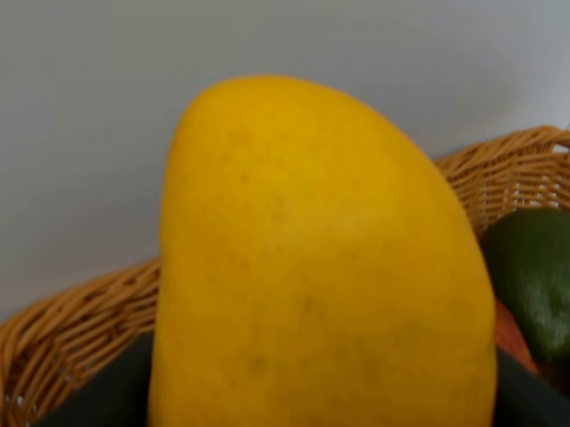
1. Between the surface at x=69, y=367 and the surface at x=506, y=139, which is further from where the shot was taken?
the surface at x=506, y=139
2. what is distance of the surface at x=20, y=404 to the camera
7.3 inches
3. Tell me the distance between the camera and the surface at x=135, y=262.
8.7 inches
